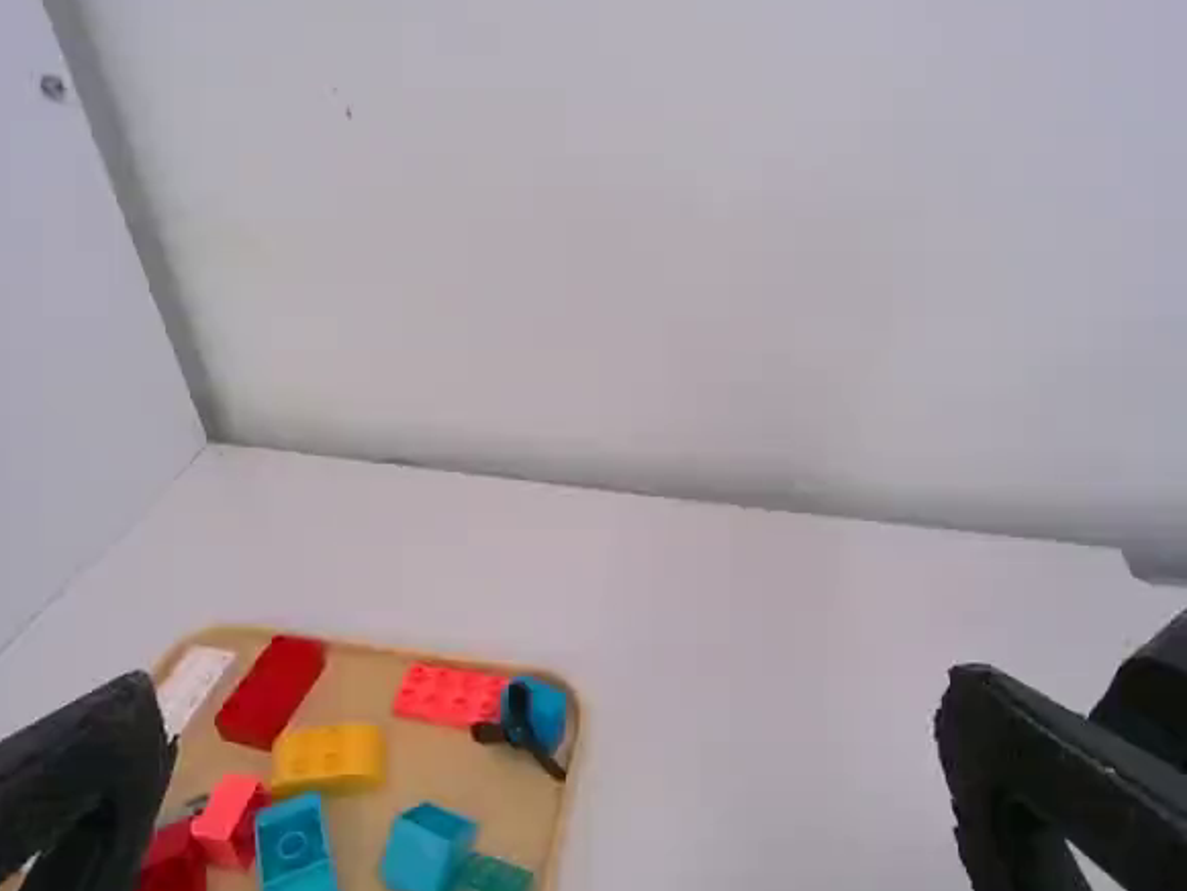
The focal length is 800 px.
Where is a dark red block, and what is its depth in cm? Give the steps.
Location: (272, 691)
Edge pixels: (248, 673), (296, 707)
Span in the image = sqrt((296 - 248)^2 + (707 - 673)^2) = 59 px
Real span ≈ 3.4 cm
Distance from the camera = focal length * real span / span in the image = 800 * 3.4 / 59 = 46.1 cm
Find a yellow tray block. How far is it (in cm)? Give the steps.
Location: (329, 757)
Edge pixels: (273, 763), (385, 756)
Span in the image = sqrt((385 - 273)^2 + (763 - 756)^2) = 112 px
Real span ≈ 5.8 cm
Distance from the camera = focal length * real span / span in the image = 800 * 5.8 / 112 = 41.4 cm
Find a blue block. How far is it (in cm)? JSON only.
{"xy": [425, 853], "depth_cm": 36.6}
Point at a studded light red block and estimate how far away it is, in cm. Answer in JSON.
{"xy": [450, 695], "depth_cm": 45.9}
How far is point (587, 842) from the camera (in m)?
0.396
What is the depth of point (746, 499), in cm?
62.5
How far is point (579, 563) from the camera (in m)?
0.560
